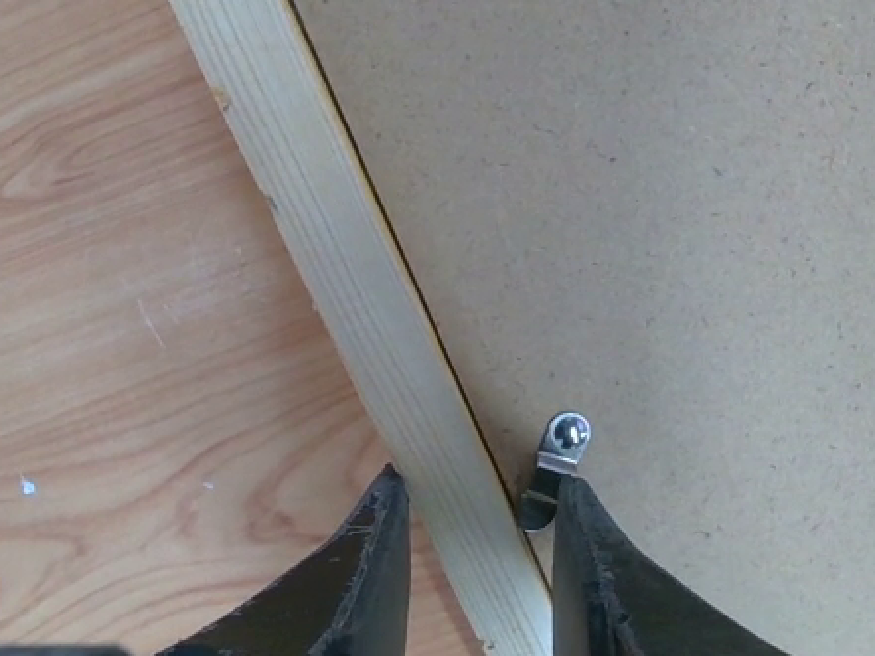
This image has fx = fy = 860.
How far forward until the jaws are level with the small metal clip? ~16 mm
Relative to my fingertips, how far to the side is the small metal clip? 15 mm to the right
